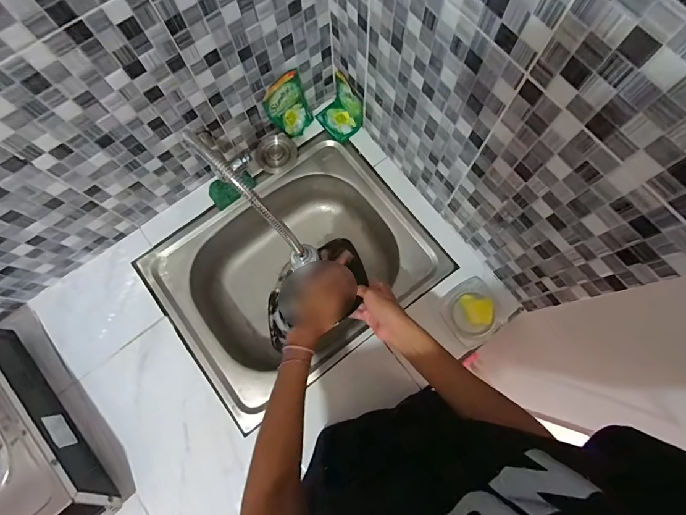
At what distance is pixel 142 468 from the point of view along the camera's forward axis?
0.660 m

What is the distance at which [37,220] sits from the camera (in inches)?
23.16

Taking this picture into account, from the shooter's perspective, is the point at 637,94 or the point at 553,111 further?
the point at 553,111

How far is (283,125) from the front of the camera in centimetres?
75.4

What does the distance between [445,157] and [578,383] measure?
528 millimetres

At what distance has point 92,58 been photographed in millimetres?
446

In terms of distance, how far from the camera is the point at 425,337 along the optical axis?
1.781ft

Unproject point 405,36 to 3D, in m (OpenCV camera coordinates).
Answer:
(0.084, -0.295, 0.504)

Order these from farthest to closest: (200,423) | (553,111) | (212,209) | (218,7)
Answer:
1. (212,209)
2. (200,423)
3. (218,7)
4. (553,111)

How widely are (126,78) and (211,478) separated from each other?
0.632 m

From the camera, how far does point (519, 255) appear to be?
0.608 m

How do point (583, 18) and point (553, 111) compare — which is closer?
point (583, 18)

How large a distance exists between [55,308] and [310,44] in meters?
0.683

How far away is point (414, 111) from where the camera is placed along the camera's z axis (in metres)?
0.601

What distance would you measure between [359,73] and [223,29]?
24.3 centimetres

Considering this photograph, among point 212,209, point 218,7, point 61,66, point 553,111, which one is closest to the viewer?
point 553,111

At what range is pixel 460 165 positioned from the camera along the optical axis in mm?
586

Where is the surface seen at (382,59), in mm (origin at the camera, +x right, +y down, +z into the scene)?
(62, -307, 585)

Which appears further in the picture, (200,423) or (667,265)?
(200,423)

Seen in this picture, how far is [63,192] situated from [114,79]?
208 mm

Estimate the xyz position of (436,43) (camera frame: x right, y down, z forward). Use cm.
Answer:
(11.4, -26.1, 46.0)

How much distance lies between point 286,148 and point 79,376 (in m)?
0.580

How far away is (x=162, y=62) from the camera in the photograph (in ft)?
1.664
